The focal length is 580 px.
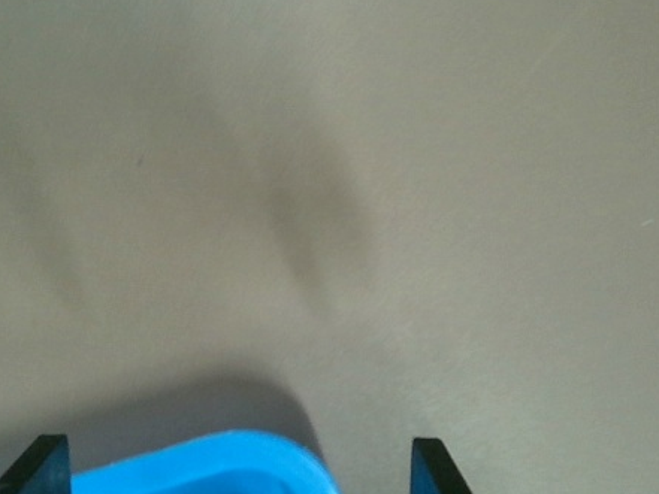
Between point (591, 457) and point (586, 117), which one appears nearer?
point (586, 117)

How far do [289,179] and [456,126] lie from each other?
0.07 m

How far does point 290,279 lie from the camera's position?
22.7cm

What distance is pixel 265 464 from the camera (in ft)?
0.67

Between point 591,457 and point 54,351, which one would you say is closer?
point 54,351

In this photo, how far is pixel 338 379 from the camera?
0.768ft

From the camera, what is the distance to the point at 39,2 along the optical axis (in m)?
0.20

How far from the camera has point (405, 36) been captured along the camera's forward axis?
0.711 feet

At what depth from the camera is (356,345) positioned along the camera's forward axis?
23.3cm

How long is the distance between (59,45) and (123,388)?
136mm

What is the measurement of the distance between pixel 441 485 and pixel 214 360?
124 mm

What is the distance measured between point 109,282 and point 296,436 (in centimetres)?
9.8

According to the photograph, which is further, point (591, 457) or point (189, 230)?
point (591, 457)

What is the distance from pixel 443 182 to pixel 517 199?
30 millimetres

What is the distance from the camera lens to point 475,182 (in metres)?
0.23

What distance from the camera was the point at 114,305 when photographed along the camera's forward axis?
0.730 ft

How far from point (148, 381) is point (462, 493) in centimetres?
14.6

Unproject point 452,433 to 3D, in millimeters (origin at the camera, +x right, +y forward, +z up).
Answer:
(50, 241, -76)

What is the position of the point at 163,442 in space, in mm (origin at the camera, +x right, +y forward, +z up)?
(-68, 232, -81)

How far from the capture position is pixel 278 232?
0.22m

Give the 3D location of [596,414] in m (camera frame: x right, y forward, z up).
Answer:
(0.108, 0.245, -0.068)
